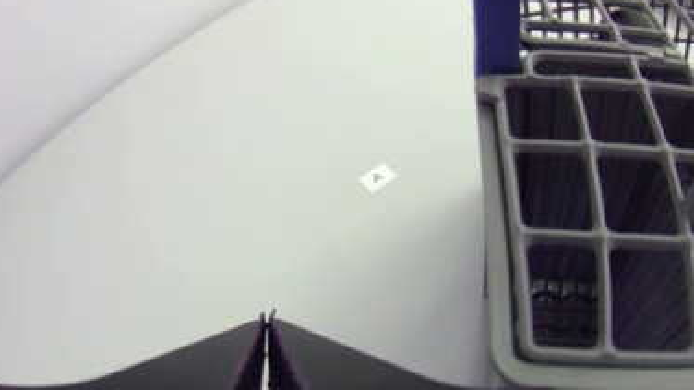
Prompt: closest to cam between the surface at (52, 63) and the surface at (329, 322)?
Response: surface at (329, 322)

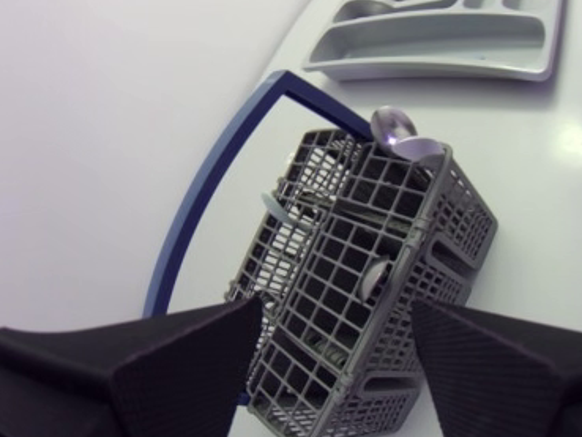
Prompt: closest to cam between the surface at (106, 310) and the surface at (283, 246)?
Response: surface at (283, 246)

